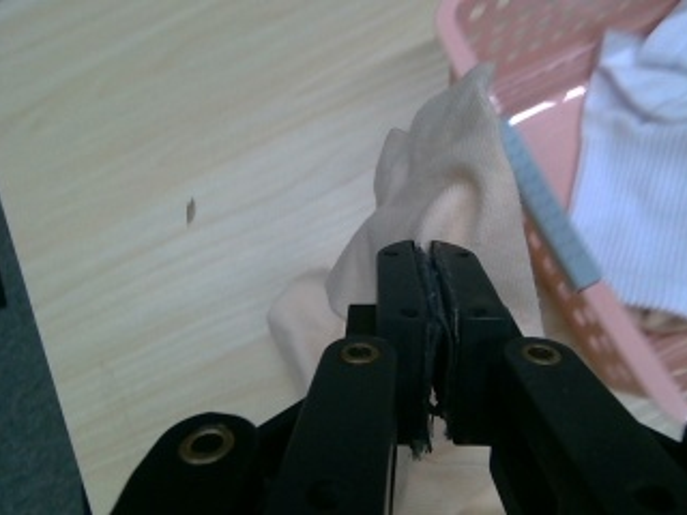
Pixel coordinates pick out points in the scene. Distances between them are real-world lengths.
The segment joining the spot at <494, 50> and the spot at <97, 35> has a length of 0.27 meters.
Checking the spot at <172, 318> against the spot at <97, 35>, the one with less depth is the spot at <172, 318>.
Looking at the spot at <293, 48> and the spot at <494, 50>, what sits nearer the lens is the spot at <494, 50>.
